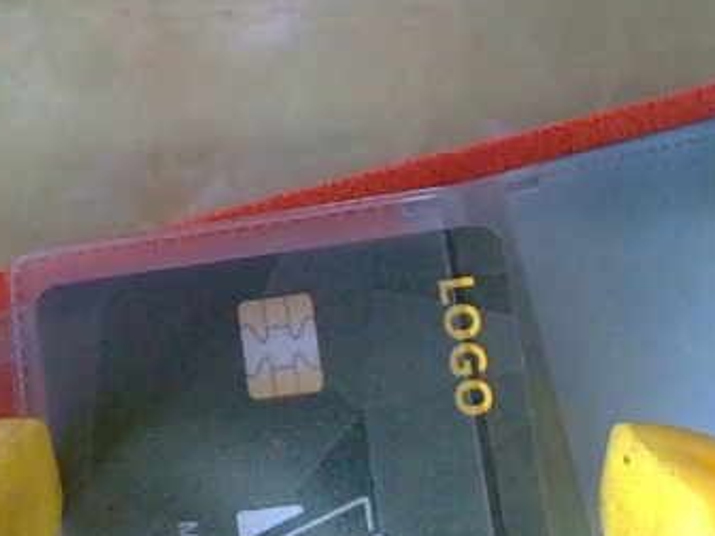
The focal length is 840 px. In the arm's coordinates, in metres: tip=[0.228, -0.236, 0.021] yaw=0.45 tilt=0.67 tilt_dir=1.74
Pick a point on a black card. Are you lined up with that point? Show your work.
Black card: pixel (296, 449)
Where the gripper would land if it went straight down: (326, 413)
Error right in the image ≈ -0.004 m
Error up in the image ≈ -0.004 m
Image right, in the arm's axes = (cos(yaw), sin(yaw)) = (cos(0.45), sin(0.45)) = (0.900, 0.435)
Image up, in the arm's axes = (-sin(yaw), cos(yaw)) = (-0.435, 0.900)
Move = error right × image right + error up × image up = -0.004 × (0.900, 0.435) + (-0.004) × (-0.435, 0.900) = (-0.002, -0.005) m
Target = tip + move = (0.228, -0.236) + (-0.002, -0.005) = (0.226, -0.241) m
Length of the move = √((-0.002)² + (-0.005)²) = 0.005 m
Lined up (within 0.02 m)? 0.005 < 0.02, so yes
